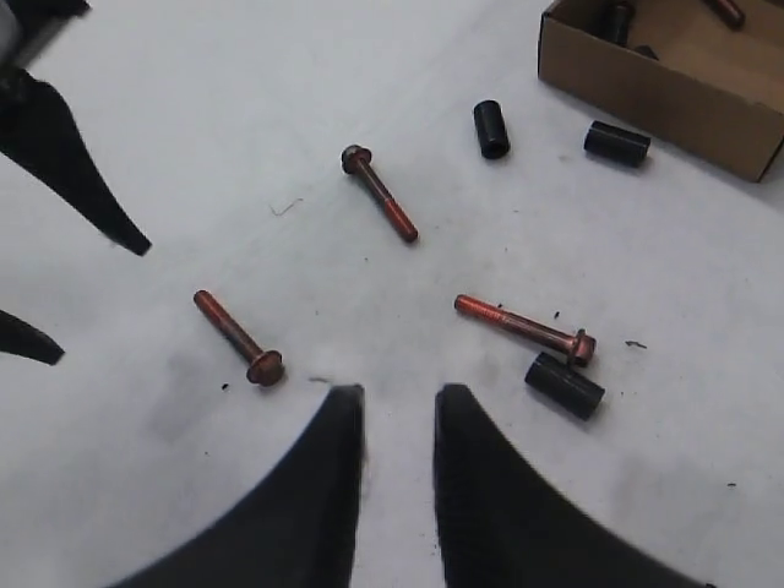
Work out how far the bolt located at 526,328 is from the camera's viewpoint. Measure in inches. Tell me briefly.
The range from the camera to the bolt located at 526,328 is 12.0 in.
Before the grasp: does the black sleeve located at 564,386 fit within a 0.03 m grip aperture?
Yep.
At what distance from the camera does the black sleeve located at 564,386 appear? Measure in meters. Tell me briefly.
The camera is separated from the black sleeve located at 564,386 by 0.284 m.
